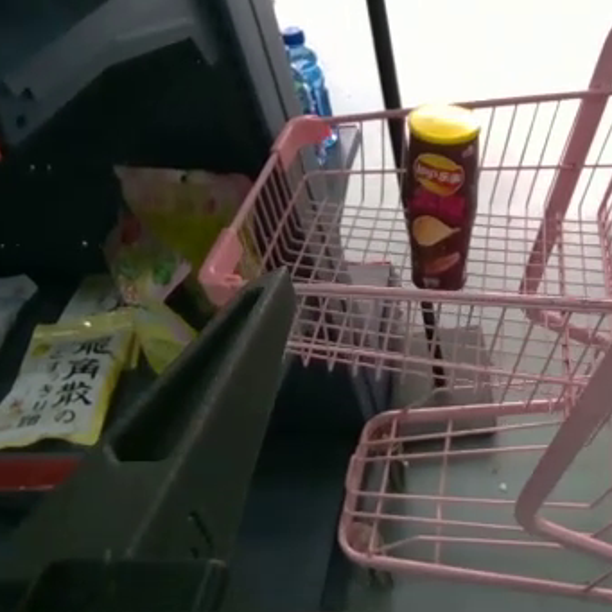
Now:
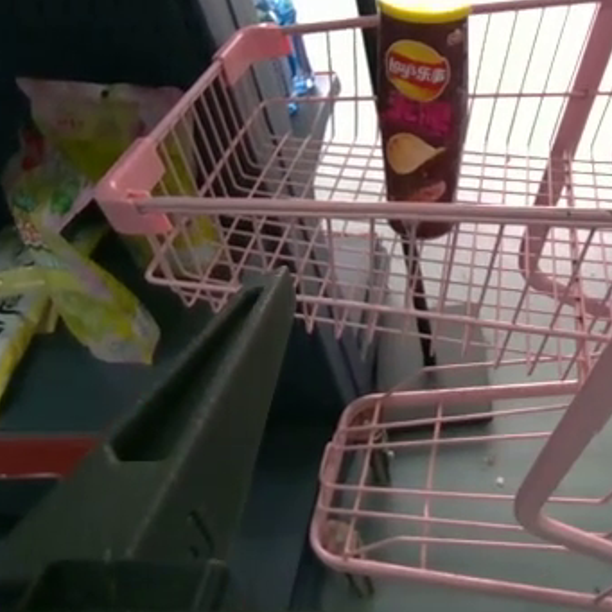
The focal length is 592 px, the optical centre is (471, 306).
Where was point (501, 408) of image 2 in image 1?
[504, 423]
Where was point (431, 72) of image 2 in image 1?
[450, 176]
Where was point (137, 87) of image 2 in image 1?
[210, 173]
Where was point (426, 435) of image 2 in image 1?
[438, 447]
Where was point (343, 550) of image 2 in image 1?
[367, 548]
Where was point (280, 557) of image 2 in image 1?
[313, 553]
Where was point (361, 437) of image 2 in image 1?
[380, 449]
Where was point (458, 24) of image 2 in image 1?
[470, 142]
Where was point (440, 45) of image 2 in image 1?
[457, 158]
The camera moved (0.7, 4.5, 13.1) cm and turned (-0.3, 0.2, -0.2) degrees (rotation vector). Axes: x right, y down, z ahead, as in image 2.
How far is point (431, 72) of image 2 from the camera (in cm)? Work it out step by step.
In image 1: (450, 176)
Lens distortion: small
Corrected for the turn = (450, 176) rotated by (0.3, -0.2, 0.2) degrees = (448, 173)
Shift in y = 173 - 72 = 101 px
Pixels from centre = 173 - 306 = -133 px
Depth = (focal length * move down - pixels from centre * move ahead) / shift = (592 * 4.5 - (-133) * 13.1) / 101 = (2664 - (-1742.3)) / 101 = 4406.3 / 101 = 43.6 cm
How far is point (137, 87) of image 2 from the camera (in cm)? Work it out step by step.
In image 1: (210, 173)
Lens distortion: small
Corrected for the turn = (210, 173) rotated by (0.3, -0.2, 0.2) degrees = (208, 169)
Shift in y = 169 - 87 = 82 px
Pixels from centre = 169 - 306 = -137 px
Depth = (focal length * move down - pixels from centre * move ahead) / shift = (592 * 4.5 - (-137) * 13.1) / 82 = (2664 - (-1794.7)) / 82 = 4458.7 / 82 = 54.4 cm
